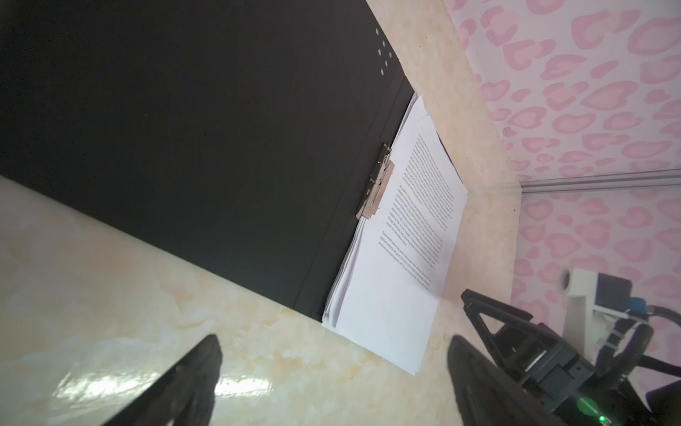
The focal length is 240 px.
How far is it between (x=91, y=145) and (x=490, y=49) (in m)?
0.63

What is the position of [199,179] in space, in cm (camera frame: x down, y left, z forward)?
(-2.0, 8.6, 15.5)

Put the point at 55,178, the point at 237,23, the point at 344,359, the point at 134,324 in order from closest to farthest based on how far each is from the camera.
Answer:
the point at 55,178
the point at 134,324
the point at 237,23
the point at 344,359

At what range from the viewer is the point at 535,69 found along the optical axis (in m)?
0.48

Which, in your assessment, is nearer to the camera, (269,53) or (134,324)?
(134,324)

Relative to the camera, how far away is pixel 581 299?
244 millimetres

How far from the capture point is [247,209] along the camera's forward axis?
0.17 meters

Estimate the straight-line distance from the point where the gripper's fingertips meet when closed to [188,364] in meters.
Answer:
0.05

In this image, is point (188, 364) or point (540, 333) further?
point (540, 333)

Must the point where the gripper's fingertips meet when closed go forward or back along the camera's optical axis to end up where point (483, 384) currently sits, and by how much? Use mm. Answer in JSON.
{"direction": "back", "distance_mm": 21}

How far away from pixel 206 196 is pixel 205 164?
2.0 cm

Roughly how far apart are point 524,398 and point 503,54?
61.4cm

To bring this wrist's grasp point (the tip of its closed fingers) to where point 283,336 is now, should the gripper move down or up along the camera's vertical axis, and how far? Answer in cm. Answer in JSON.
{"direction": "down", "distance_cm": 4.3}

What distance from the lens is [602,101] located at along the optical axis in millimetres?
500

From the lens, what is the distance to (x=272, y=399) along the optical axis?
18.8cm

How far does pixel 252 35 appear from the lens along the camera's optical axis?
0.590ft

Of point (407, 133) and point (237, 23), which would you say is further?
point (407, 133)

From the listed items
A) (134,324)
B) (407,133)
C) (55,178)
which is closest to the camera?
(55,178)

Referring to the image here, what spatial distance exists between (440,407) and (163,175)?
1.604 ft

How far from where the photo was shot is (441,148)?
1.282 feet

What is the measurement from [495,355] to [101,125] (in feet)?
1.23

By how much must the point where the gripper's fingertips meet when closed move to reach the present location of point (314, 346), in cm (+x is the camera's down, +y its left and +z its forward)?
(6.2, 1.5, 12.1)

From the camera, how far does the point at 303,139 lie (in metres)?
0.21

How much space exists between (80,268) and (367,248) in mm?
221

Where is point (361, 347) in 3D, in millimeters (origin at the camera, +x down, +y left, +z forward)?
(136, -32, 257)

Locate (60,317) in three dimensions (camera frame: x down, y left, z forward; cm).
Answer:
(4.8, 13.3, 11.6)

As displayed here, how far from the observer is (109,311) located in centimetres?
12.7
